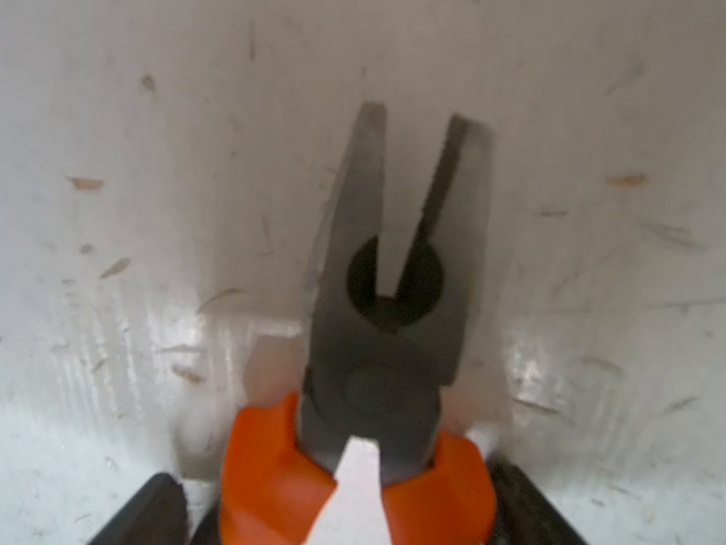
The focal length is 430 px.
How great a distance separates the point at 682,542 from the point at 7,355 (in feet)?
0.501

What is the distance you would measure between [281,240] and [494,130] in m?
0.039

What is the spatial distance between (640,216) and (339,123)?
5.2 centimetres

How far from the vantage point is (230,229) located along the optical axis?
7.4cm

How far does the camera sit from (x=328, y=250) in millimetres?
75

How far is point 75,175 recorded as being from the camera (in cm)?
6.9

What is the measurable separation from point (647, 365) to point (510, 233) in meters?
0.038

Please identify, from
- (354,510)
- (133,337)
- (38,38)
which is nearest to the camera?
(38,38)

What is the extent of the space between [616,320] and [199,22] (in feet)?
0.281

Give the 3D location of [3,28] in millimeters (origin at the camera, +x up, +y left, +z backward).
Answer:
(35, 55, -59)

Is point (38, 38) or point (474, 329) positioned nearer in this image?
point (38, 38)

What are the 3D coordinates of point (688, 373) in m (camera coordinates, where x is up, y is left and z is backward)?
(-0.018, -0.061, -0.088)

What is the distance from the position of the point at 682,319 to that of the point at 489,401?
1.45 inches

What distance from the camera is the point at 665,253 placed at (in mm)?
78

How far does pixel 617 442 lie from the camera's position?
3.76 inches

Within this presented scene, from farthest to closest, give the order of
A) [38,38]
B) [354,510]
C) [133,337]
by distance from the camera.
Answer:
[354,510] → [133,337] → [38,38]

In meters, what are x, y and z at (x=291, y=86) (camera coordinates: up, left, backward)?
(0.027, 0.011, -0.065)

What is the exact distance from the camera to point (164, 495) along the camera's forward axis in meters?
0.080

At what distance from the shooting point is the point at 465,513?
0.078 metres

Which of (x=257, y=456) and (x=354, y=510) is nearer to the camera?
(x=257, y=456)

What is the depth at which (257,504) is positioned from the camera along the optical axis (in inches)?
3.02

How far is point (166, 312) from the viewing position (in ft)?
0.266

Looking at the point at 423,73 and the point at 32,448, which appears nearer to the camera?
the point at 423,73
